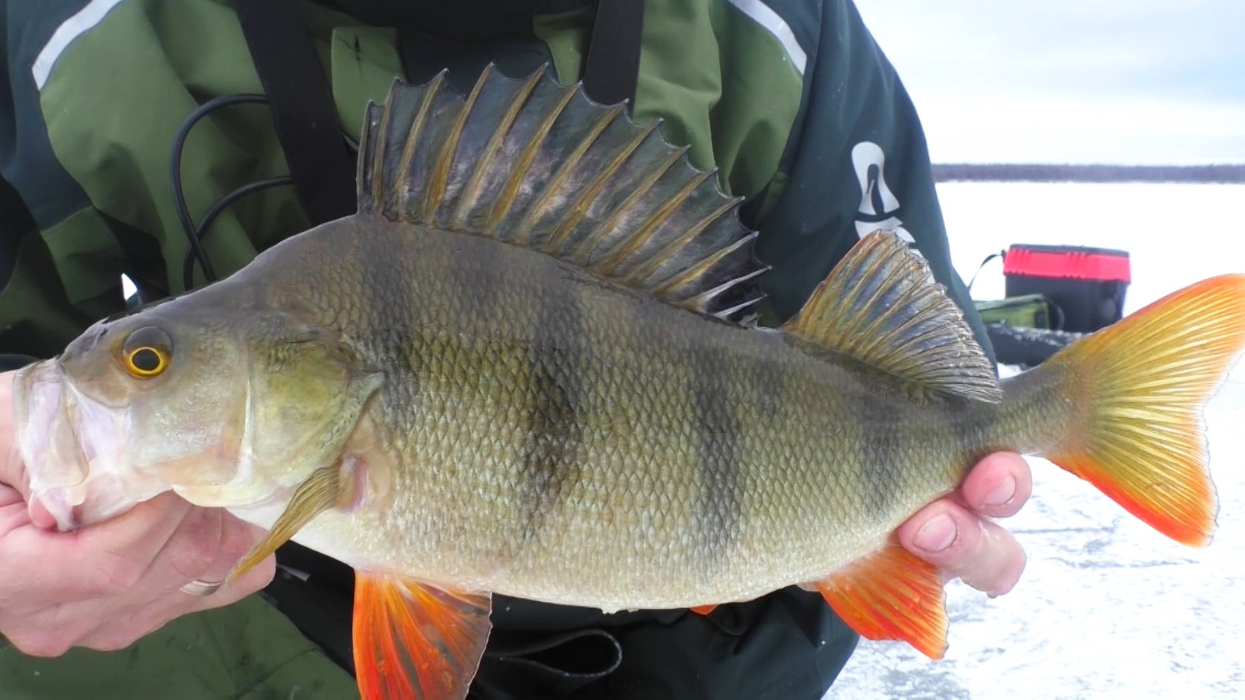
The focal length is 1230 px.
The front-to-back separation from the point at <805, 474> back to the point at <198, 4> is 0.16 m.
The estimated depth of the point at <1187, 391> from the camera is 1.16 m.
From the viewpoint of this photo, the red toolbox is 3.66 m away.
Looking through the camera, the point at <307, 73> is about 1.20 m away.
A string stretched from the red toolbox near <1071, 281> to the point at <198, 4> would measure 2.99 m.
